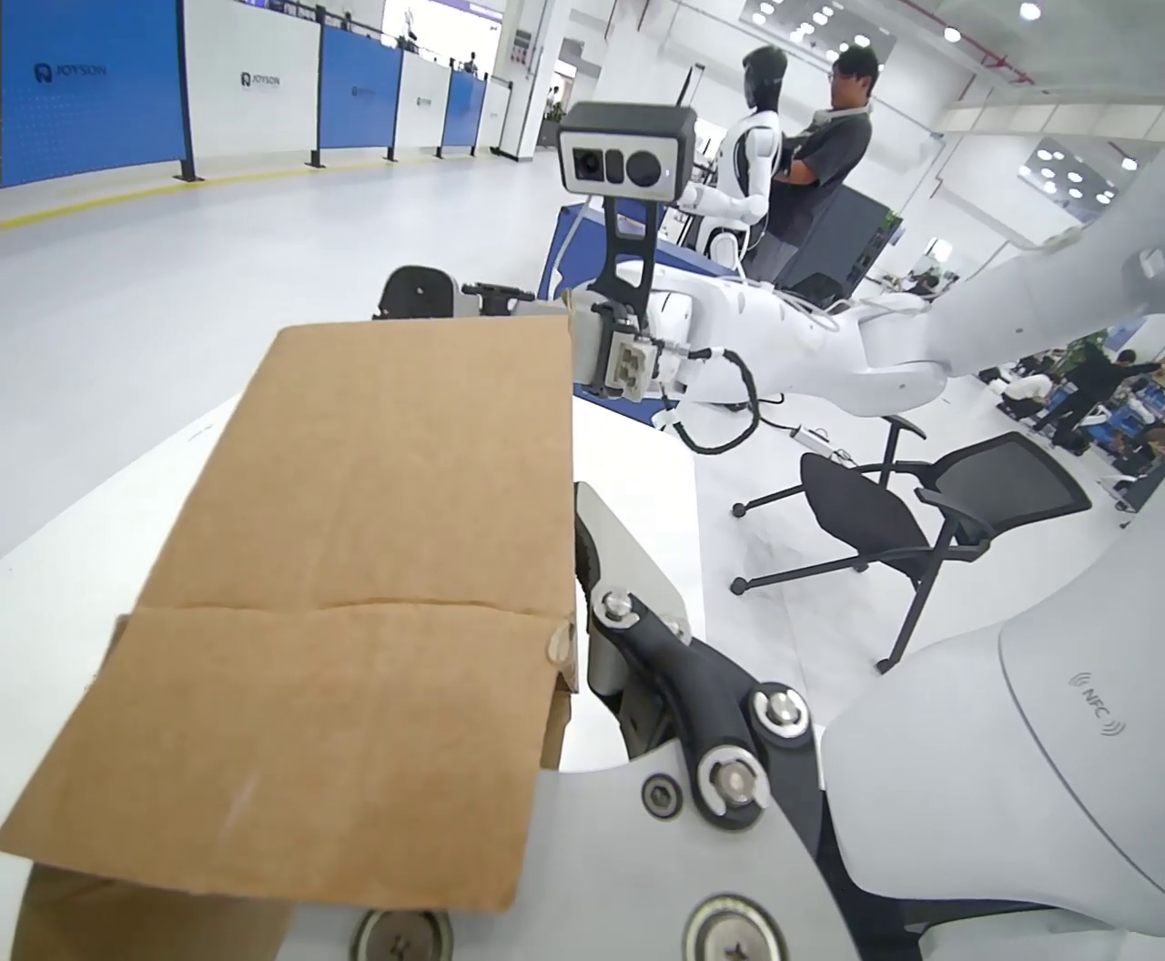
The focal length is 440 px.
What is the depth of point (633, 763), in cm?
6.1
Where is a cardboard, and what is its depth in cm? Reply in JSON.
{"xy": [321, 702], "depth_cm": 5.8}
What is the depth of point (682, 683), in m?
0.073
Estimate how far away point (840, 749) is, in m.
0.379
